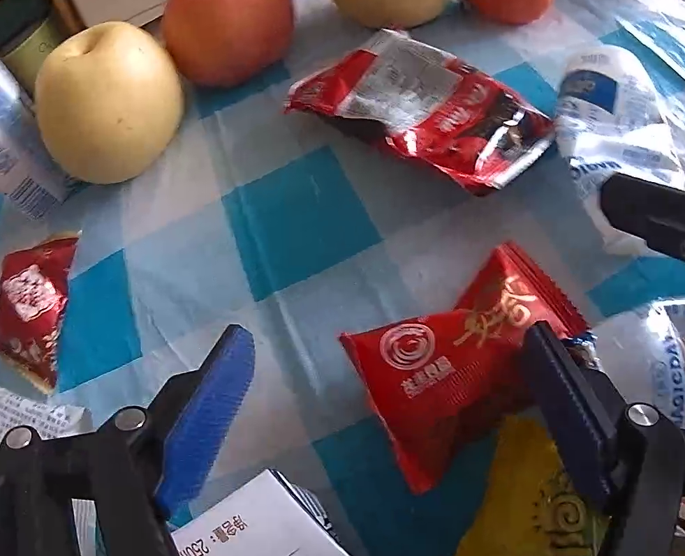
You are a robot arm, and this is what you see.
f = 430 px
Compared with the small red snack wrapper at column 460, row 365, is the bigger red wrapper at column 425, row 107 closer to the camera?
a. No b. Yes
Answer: a
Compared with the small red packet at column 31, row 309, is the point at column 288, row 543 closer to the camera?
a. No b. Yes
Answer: b
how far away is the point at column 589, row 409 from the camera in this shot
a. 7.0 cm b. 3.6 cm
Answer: a
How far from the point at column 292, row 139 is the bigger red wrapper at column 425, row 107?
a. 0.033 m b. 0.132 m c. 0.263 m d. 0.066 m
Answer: d
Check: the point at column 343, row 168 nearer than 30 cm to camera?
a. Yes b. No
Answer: a
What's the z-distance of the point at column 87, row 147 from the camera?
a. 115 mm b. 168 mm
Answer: b
